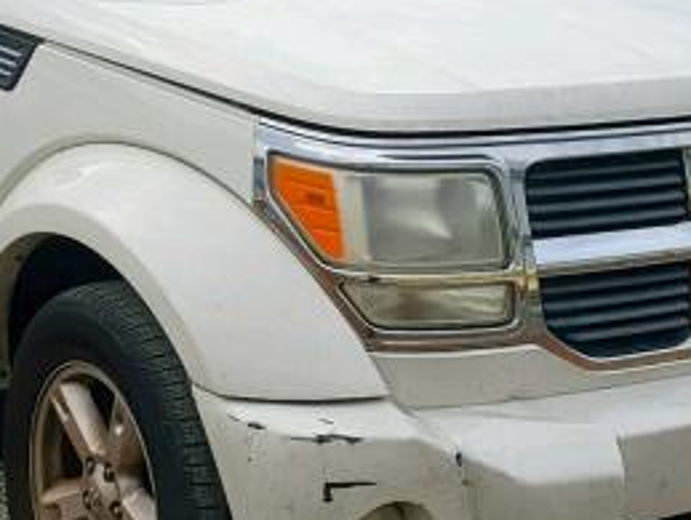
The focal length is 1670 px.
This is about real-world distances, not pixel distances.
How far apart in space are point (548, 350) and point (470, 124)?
410 mm

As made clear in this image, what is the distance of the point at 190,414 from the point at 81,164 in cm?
61

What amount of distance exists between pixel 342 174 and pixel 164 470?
2.00 ft

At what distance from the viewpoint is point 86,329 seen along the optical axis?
305cm

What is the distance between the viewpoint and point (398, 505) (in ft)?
9.07

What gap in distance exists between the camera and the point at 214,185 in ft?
9.60

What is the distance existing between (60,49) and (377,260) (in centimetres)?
91

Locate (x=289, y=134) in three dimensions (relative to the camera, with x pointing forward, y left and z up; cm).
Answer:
(281, 9, 21)

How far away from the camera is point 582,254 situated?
2.86 meters

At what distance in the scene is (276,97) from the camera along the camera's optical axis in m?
2.84

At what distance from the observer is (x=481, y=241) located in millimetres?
2793

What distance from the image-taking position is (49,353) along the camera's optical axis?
321 cm

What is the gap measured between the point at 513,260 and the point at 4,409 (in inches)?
49.8

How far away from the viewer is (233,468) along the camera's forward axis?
2.77 m

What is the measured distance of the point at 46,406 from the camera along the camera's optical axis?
3.29m

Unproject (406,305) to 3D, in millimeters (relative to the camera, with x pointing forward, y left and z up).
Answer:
(2776, -101, -75)

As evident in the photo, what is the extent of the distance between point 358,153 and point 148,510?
0.82 m

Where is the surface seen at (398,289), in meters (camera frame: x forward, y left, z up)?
(2.77, -0.09, -0.05)
